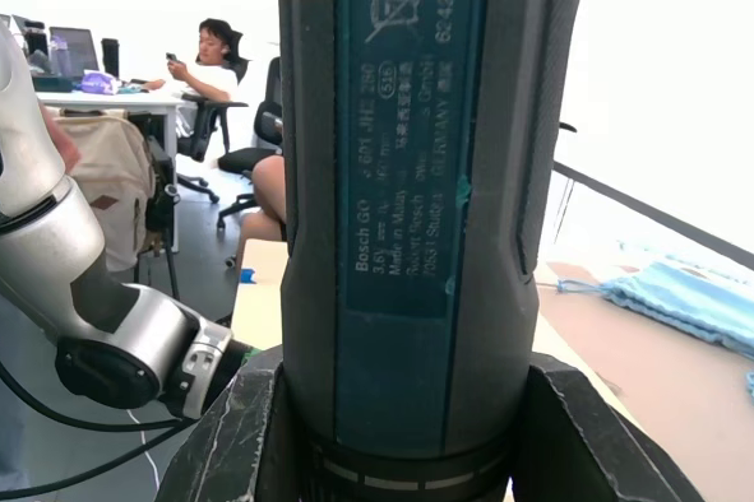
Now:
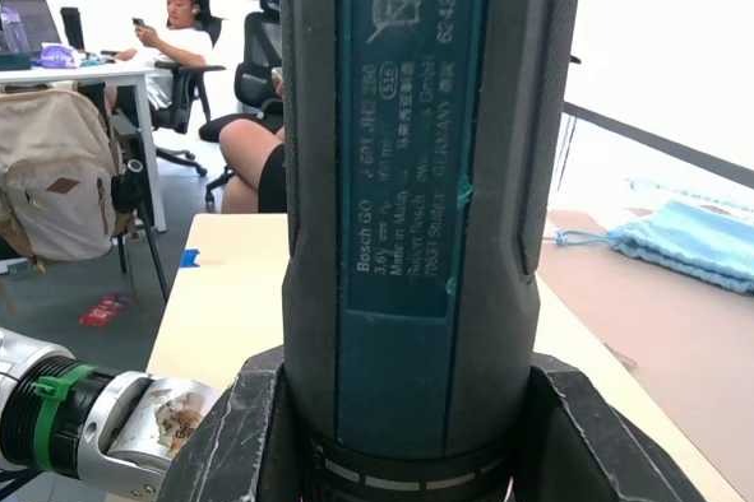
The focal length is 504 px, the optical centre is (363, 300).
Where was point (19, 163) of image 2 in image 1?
hidden
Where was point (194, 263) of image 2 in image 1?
[251, 280]
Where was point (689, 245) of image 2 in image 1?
[669, 300]
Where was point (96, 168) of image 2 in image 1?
[135, 189]
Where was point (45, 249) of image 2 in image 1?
hidden
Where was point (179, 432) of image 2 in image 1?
hidden
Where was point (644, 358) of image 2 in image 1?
[629, 387]
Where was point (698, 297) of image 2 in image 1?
[675, 343]
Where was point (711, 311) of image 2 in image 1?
[685, 355]
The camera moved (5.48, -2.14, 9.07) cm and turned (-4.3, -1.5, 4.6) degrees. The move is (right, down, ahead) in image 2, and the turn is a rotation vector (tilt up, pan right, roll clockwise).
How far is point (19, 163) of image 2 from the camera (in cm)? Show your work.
Same point in image 1: hidden, so can't triangulate
Depth by eye ≈ 105.9 cm
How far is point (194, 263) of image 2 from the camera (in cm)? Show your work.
Same point in image 1: (251, 280)
Lens distortion: small
Without the rotation = (251, 280) rotated by (4.3, 1.5, -4.6) degrees = (261, 251)
Parallax in x = 261 − 194 = 67 px
Pixels from centre = 261 − 363 = -102 px
Depth = (focal length × move right − pixels from centre × move ahead) / parallax = (504 × 5.48 − (-102) × 9.07) / 67 = (2761.92 − (-925.14)) / 67 = 3687.06 / 67 = 55.0 cm
